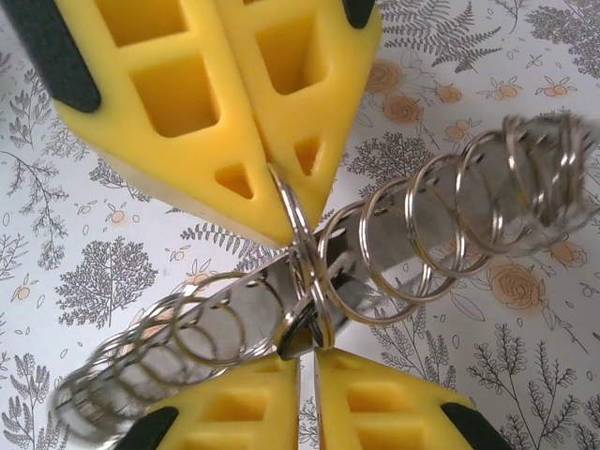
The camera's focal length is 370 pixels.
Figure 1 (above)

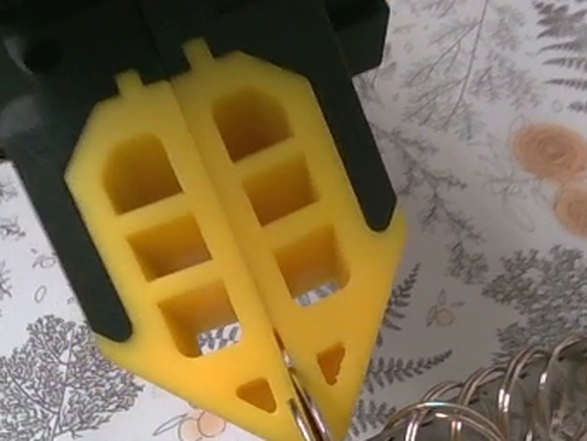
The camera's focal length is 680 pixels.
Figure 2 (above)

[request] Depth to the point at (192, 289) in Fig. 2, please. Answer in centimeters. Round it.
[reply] 10 cm
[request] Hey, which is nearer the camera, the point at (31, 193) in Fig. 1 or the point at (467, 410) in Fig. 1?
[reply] the point at (467, 410) in Fig. 1
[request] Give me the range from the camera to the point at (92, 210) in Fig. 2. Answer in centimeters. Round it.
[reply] 10 cm
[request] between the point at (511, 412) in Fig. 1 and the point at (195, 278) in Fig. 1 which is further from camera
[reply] the point at (195, 278) in Fig. 1
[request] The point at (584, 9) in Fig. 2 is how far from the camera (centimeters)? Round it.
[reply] 42 cm
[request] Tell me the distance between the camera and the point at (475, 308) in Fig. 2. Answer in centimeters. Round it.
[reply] 27 cm
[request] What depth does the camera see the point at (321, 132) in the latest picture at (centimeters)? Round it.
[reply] 11 cm
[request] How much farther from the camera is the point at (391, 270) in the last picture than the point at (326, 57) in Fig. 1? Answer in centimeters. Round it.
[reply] 5 cm
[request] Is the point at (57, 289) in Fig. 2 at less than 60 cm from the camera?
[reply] yes
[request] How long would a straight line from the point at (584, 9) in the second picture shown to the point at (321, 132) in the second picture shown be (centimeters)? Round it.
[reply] 37 cm
